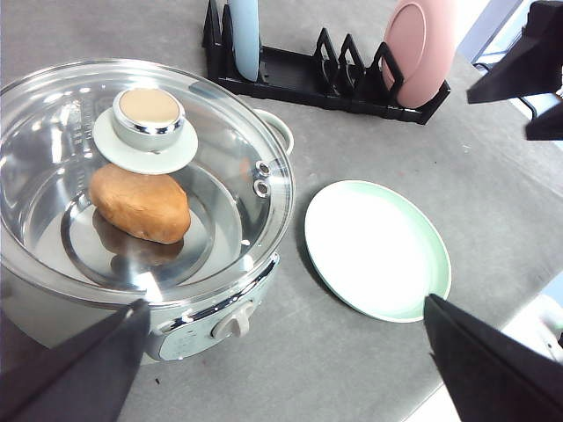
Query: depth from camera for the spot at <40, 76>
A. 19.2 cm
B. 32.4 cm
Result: B
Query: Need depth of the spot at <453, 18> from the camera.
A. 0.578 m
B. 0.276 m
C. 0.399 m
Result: A
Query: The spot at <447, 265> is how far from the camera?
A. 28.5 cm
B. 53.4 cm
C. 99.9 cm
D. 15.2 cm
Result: B
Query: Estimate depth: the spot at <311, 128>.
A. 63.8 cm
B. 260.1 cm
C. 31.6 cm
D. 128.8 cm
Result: A
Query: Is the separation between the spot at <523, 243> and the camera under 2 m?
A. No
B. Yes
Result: B
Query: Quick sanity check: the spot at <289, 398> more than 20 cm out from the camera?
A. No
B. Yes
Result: B
